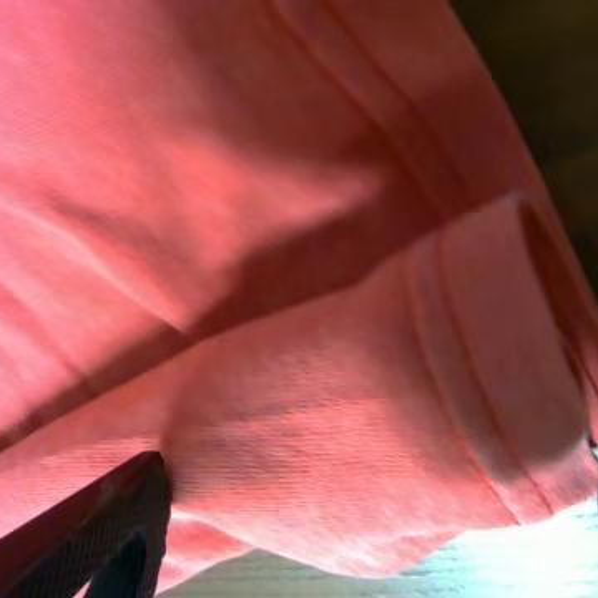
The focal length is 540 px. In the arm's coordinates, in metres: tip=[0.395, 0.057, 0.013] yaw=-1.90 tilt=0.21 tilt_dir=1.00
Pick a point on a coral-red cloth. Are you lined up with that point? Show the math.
Coral-red cloth: pixel (213, 256)
Spot straight below the gripper: (379, 494)
Error right in the image ≈ -0.040 m
Error up in the image ≈ 0.034 m
Image right, in the arm's axes = (cos(yaw), sin(yaw)) = (cos(-1.90), sin(-1.90)) = (-0.323, -0.946)
Image up, in the arm's axes = (-sin(yaw), cos(yaw)) = (0.946, -0.323)
Move = error right · image right + error up · image up = -0.040 · (-0.323, -0.946) + 0.034 · (0.946, -0.323) = (0.045, 0.027) m
Target = tip + move = (0.395, 0.057) + (0.045, 0.027) = (0.440, 0.084) m
Distance to move = √(0.045² + 0.027²) = 0.052 m
Lined up (within 0.02 m)? 0.052 ≥ 0.02, so no
